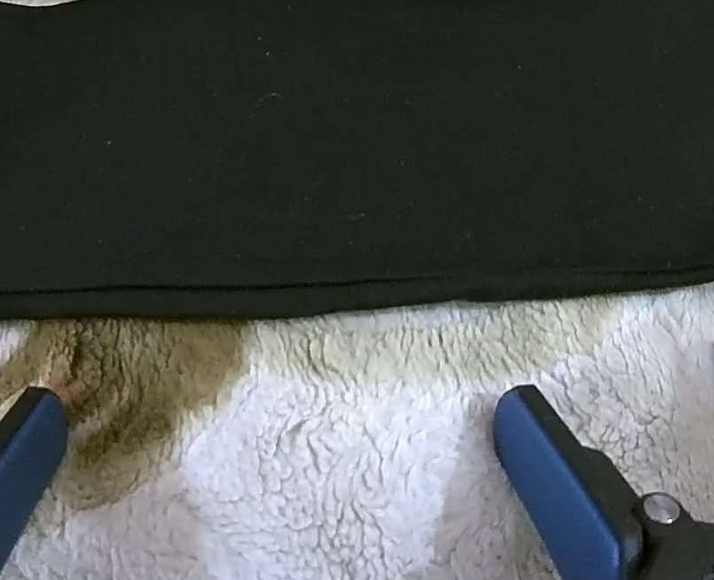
Please tell me whether pixel x=643, y=449 or pixel x=336, y=142 is farther from the camera.

pixel x=336, y=142

Please tell me whether pixel x=305, y=389 or pixel x=294, y=165 is farther from the camera.

pixel x=294, y=165

Please tell me whether pixel x=113, y=459 or pixel x=395, y=14 is farther from the camera.

pixel x=395, y=14

